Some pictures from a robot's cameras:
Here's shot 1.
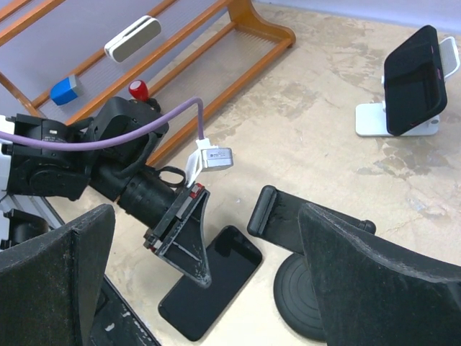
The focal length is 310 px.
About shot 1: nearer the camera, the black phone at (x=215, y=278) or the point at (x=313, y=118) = black phone at (x=215, y=278)
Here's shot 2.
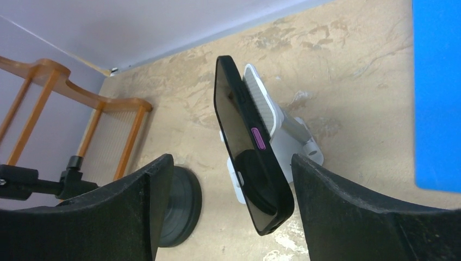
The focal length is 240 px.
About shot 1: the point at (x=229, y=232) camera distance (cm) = 46.4
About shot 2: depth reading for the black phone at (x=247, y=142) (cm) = 17.5
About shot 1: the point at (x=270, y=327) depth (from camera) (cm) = 38.5
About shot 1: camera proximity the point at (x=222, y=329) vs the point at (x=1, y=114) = point at (x=222, y=329)
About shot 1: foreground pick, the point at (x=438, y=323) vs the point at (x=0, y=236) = point at (x=438, y=323)
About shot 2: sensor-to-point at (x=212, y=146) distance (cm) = 34.1
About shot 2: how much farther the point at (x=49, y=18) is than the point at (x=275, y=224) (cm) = 32.3
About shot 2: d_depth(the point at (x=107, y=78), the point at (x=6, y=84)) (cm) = 18.7
